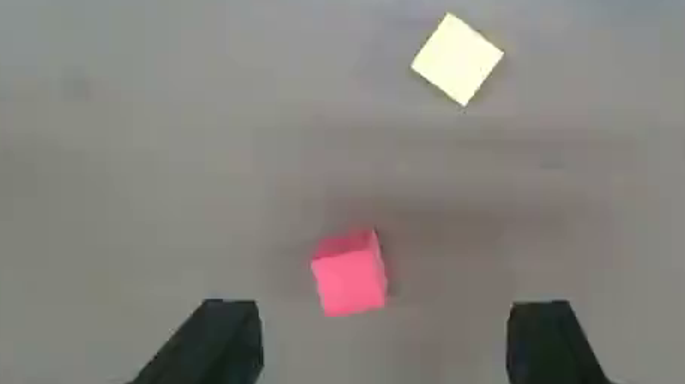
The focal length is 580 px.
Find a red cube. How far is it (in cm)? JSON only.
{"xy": [349, 263], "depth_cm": 56.1}
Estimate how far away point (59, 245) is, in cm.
63.0
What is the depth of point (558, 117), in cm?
59.3
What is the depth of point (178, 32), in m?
0.58
